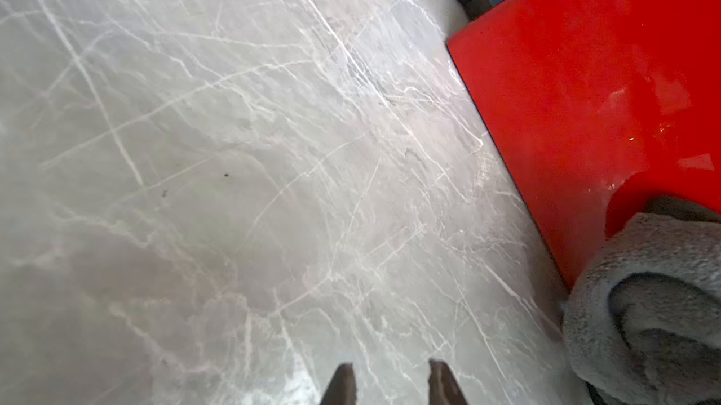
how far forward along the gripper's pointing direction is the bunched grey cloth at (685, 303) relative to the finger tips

64 mm

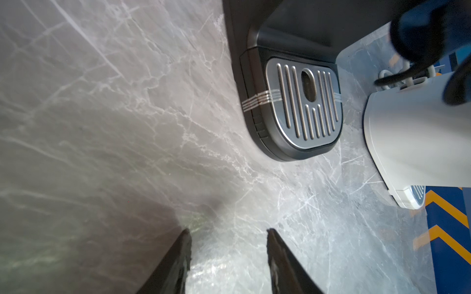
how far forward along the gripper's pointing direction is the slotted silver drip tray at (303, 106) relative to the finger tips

75 mm

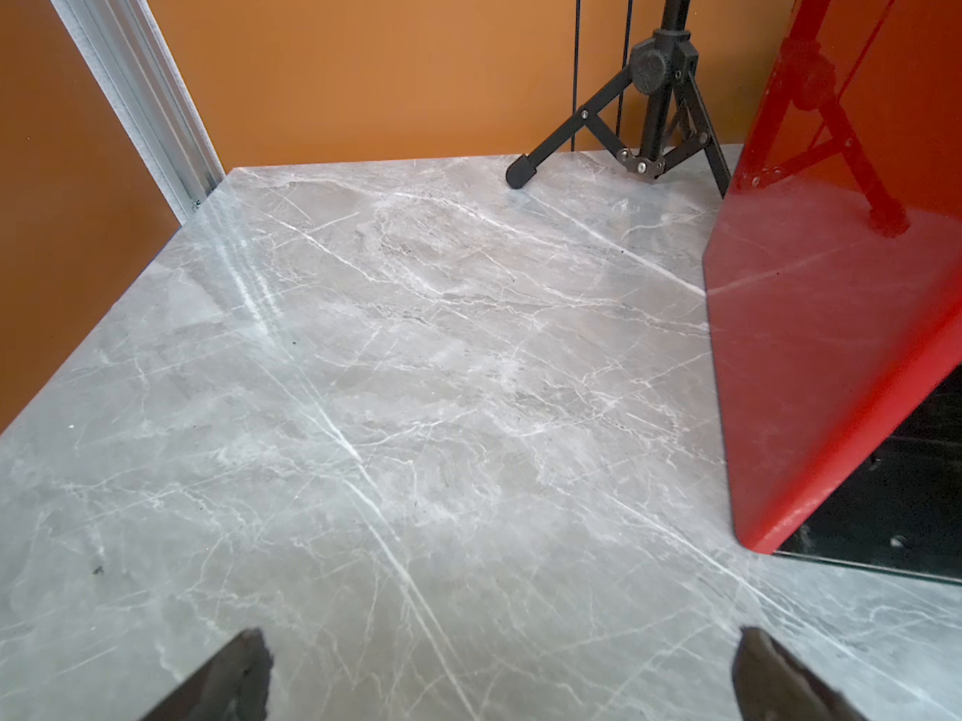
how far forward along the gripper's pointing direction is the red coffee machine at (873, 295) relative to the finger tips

52 mm

